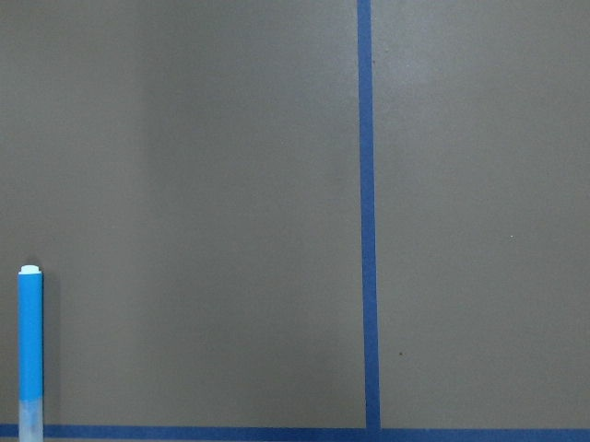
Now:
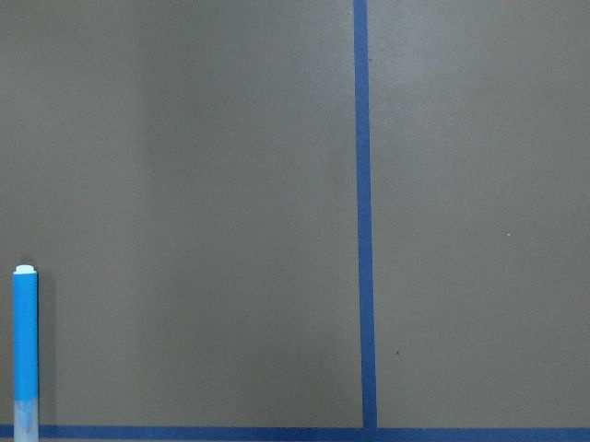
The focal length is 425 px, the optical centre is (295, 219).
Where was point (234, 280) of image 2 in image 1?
[238, 281]
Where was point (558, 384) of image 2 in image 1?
[561, 385]
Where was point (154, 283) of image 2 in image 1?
[158, 283]
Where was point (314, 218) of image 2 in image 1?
[318, 219]
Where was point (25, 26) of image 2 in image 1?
[31, 28]
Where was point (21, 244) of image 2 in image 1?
[26, 244]
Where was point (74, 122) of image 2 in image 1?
[79, 123]
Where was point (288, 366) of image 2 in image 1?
[291, 366]
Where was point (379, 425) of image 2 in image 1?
[382, 426]
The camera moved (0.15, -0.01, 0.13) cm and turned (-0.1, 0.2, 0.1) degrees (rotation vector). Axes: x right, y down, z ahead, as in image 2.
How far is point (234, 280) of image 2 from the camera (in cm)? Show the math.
Same point in image 1: (238, 281)
Lens distortion: small
Without the rotation = (238, 281) rotated by (0.1, -0.2, -0.1) degrees = (237, 280)
Shift in x = 237 - 234 = 3 px, too small to triangulate
Depth by eye ≈ 31.7 cm
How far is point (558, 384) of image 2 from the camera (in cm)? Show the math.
Same point in image 1: (561, 385)
Lens distortion: small
Without the rotation = (561, 385) rotated by (0.1, -0.2, -0.1) degrees = (559, 383)
Shift in x = 559 - 558 = 1 px, too small to triangulate
Depth by eye ≈ 29.5 cm
